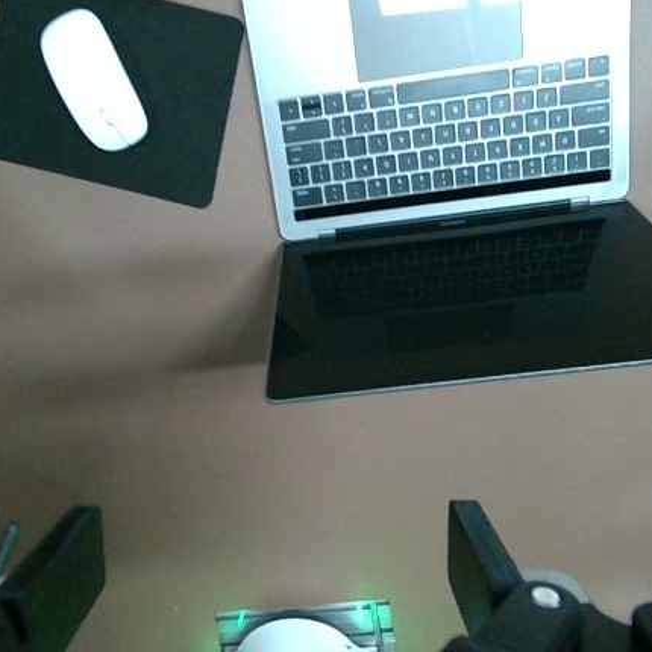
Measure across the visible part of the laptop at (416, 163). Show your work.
Real size: about 30.5 cm
Opposite edges: (270, 173), (629, 150)
Size in pixels = sqrt((629 - 270)^2 + (173 - 150)^2) = 360 px
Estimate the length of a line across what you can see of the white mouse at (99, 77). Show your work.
Real size: about 5.5 cm
Opposite edges: (63, 96), (123, 66)
Size in pixels = sqrt((123 - 63)^2 + (96 - 66)^2) = 67 px
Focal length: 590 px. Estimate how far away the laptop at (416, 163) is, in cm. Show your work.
Depth = focal length * real size / size in pixels = 590 * 30.5 / 360 = 50.0 cm
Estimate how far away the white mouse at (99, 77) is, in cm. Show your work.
Depth = focal length * real size / size in pixels = 590 * 5.5 / 67 = 48.4 cm
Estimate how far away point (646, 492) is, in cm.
58.8
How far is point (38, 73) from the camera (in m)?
0.499
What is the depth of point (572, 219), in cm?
49.2
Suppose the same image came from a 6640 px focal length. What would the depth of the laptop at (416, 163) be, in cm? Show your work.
Depth = focal length * real size / size in pixels = 6640 * 30.5 / 360 = 562.6 cm
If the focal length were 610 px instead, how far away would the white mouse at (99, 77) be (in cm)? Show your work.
Depth = focal length * real size / size in pixels = 610 * 5.5 / 67 = 50.1 cm
